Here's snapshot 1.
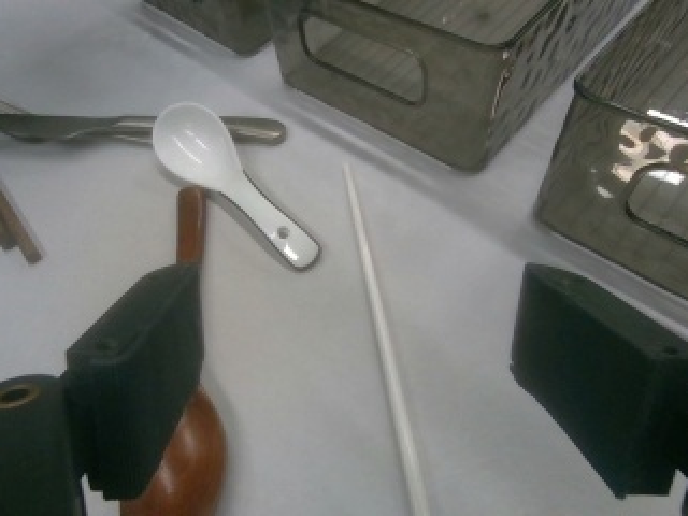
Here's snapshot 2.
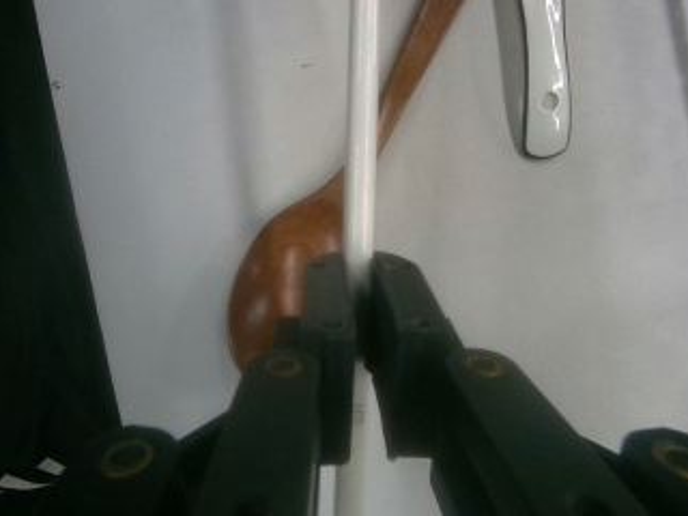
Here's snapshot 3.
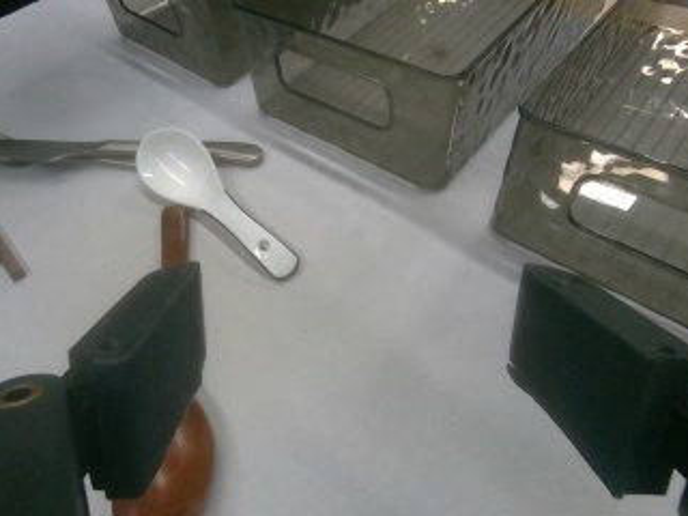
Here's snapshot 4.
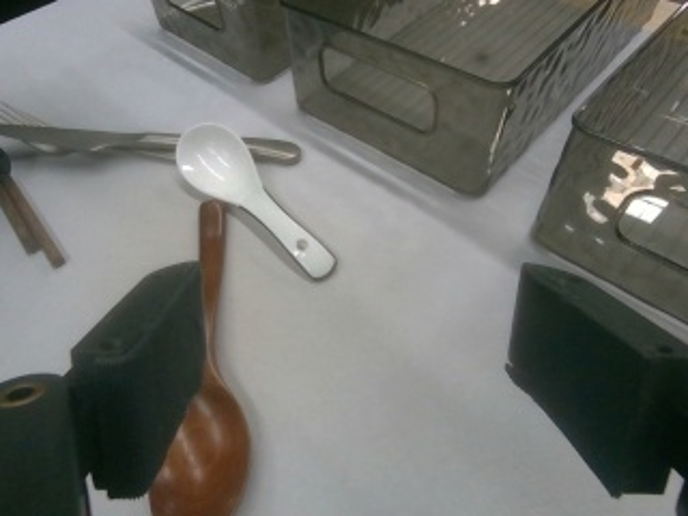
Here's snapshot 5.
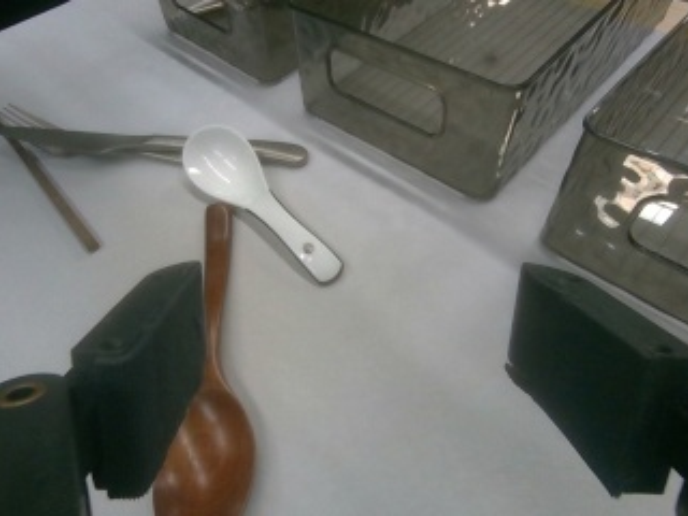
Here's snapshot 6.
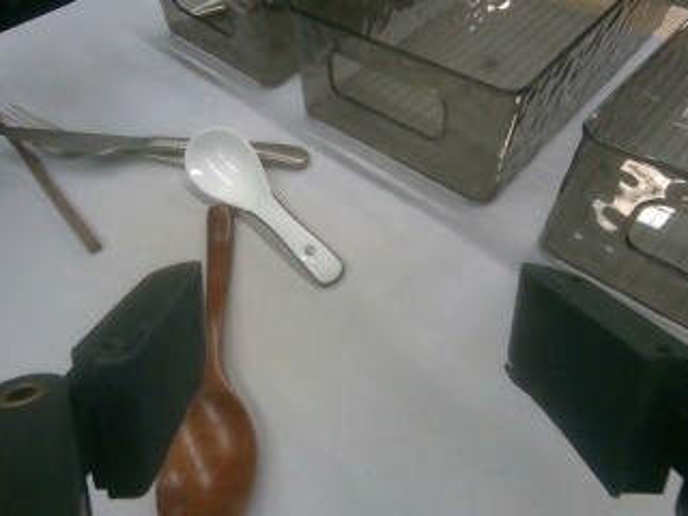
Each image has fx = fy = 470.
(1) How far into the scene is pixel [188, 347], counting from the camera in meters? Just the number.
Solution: 0.09
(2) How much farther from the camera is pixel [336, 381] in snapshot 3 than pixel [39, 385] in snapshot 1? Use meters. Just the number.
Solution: 0.15
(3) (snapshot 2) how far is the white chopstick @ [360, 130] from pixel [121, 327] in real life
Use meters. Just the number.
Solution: 0.12
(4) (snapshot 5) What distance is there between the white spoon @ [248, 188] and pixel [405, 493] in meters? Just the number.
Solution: 0.18
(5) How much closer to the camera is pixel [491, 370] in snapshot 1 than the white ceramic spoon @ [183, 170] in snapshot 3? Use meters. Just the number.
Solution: 0.08
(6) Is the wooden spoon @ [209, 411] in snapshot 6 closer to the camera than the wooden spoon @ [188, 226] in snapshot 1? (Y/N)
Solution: Y
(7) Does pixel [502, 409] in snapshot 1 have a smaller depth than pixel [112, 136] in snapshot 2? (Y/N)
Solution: N
